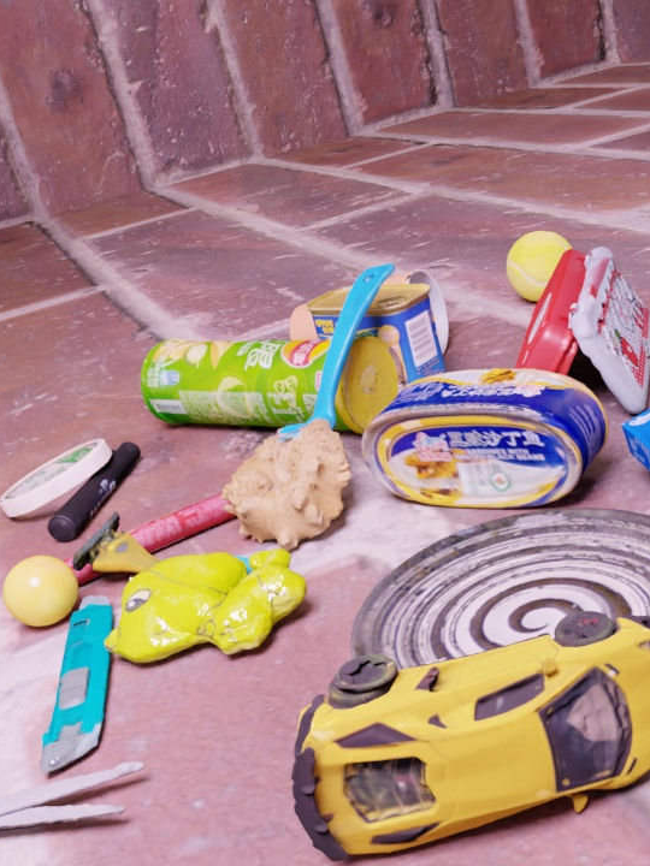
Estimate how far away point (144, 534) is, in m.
0.693
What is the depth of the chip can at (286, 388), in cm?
86.0
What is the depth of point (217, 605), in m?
0.574
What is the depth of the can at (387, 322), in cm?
87.1
